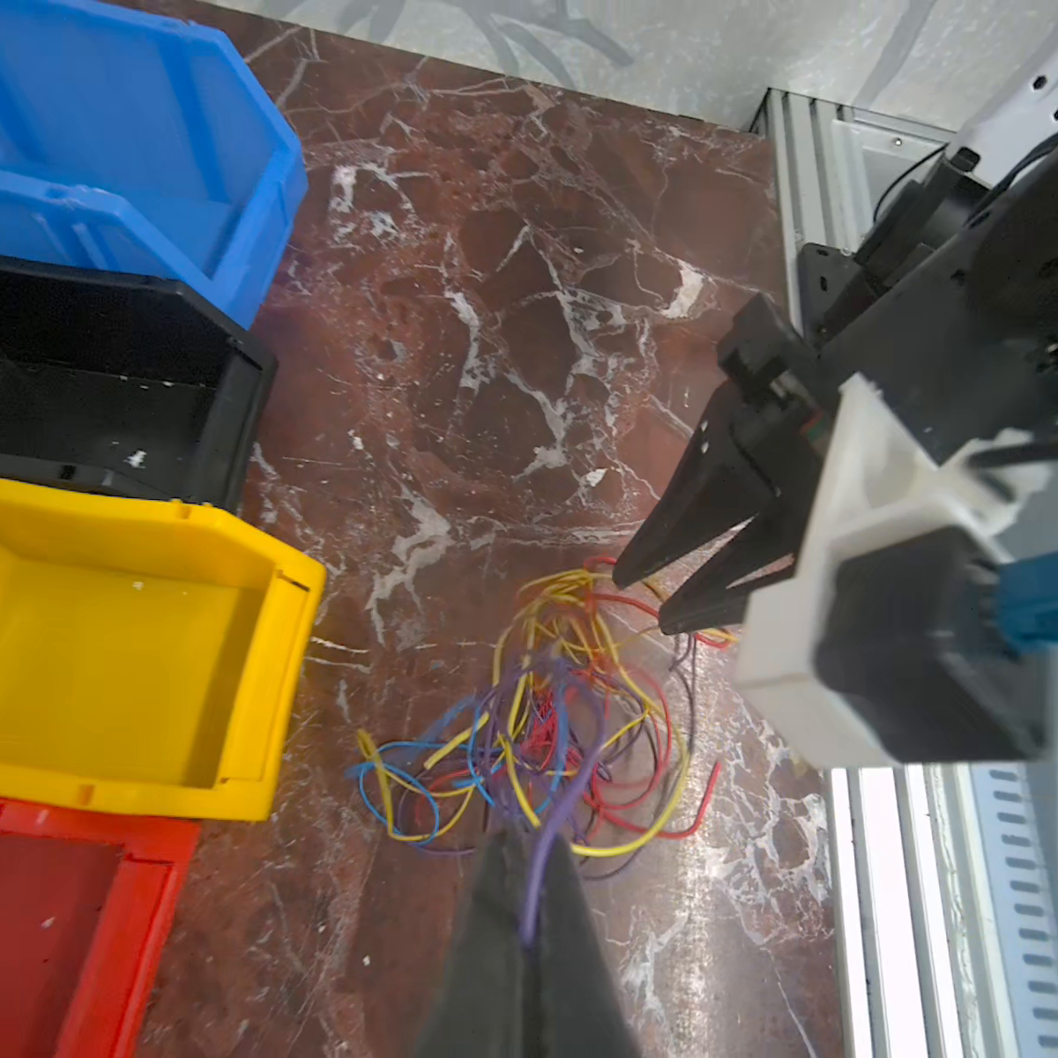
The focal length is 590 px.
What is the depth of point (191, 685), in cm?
31.5
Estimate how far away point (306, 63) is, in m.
0.535
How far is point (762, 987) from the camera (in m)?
0.300
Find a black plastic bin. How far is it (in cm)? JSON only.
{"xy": [83, 380], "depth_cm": 37.7}
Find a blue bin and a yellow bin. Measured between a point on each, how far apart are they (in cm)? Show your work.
Blue bin: at (42, 130), depth ≈ 42.1 cm
Yellow bin: at (48, 644), depth ≈ 31.3 cm
Offset across the image ≈ 33.6 cm
Depth offset = 42.1 - 31.3 = 10.8 cm
Straight-line distance = sqrt(offset across the image^2 + depth offset^2) = sqrt(33.6^2 + 10.8^2) = 35.3 cm
